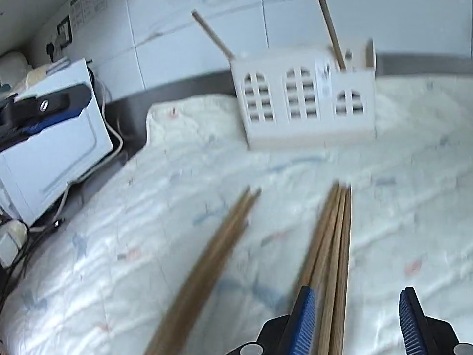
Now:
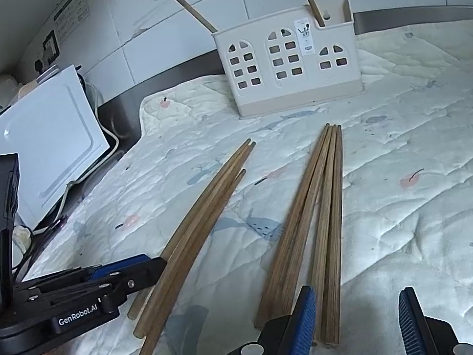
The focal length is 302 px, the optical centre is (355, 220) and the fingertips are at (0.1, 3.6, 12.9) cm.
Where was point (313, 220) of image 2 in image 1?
[319, 297]
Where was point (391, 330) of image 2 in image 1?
out of view
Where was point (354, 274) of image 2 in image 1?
out of view
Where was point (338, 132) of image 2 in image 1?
[348, 196]
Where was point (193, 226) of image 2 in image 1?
[197, 279]
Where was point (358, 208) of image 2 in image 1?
[362, 293]
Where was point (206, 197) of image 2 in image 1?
[211, 248]
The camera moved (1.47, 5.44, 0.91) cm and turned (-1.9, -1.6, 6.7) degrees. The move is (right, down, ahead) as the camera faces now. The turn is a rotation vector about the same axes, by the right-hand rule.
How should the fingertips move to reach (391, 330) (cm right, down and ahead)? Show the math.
In image 1: out of view, so can't triangulate
Depth by eye: about 13.9 cm
Right of the camera: about 1.8 cm
Down from the camera: about 5.4 cm
Offset = (right, down, depth) - fingertips = (1.8, 5.4, 13.9) - (0.1, 3.6, 12.9) = (1.7, 1.8, 1.0) cm
Is that point where the fingertips would close? no
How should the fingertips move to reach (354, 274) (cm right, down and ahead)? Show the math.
In image 1: out of view, so can't triangulate
Depth by eye: about 16.9 cm
Right of the camera = (x - centre x) * depth / focal length = (354 - 355) * 16.9 / 302 = -0.1 cm
Down from the camera = (y - centre y) * depth / focal length = (274 - 220) * 16.9 / 302 = 3.0 cm
Offset = (right, down, depth) - fingertips = (-0.1, 3.0, 16.9) - (0.1, 3.6, 12.9) = (-0.2, -0.6, 4.0) cm
Is that point where the fingertips would close? no
